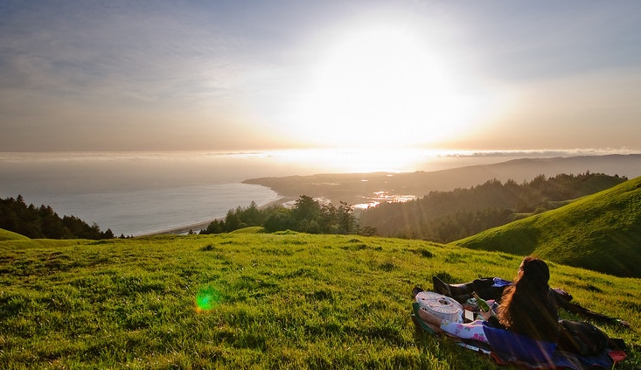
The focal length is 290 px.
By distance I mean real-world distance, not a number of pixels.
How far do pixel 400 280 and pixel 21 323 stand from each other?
11180 millimetres

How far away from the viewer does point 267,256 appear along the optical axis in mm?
14724

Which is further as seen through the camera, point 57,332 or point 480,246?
point 480,246

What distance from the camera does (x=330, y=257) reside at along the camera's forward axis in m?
14.5

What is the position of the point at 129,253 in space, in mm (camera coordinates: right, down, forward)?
(-11781, 4301, 16304)

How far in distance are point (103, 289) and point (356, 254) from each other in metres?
11.5

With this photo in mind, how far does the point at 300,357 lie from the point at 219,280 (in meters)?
6.21

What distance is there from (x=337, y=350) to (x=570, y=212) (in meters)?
55.3

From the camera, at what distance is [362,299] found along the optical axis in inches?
326

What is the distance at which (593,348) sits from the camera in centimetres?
589

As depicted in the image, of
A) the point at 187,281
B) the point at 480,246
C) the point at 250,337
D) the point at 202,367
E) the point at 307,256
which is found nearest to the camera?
the point at 202,367

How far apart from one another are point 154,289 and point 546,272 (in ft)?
35.6

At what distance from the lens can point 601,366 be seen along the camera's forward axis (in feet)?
18.2

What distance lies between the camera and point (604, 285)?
47.5 ft

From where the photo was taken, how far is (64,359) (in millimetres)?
4621

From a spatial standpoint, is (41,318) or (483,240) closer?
(41,318)

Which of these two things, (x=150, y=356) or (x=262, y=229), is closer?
(x=150, y=356)

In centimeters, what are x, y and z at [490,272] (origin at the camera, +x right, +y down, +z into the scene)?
(705, 390, 1306)

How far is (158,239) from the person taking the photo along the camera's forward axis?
93.4 feet

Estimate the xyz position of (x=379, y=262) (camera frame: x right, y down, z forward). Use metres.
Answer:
(2.48, 3.69, 13.34)

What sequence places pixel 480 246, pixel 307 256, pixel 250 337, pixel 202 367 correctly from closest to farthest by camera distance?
pixel 202 367, pixel 250 337, pixel 307 256, pixel 480 246

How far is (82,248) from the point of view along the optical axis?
62.0 feet

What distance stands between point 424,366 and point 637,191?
59723 millimetres
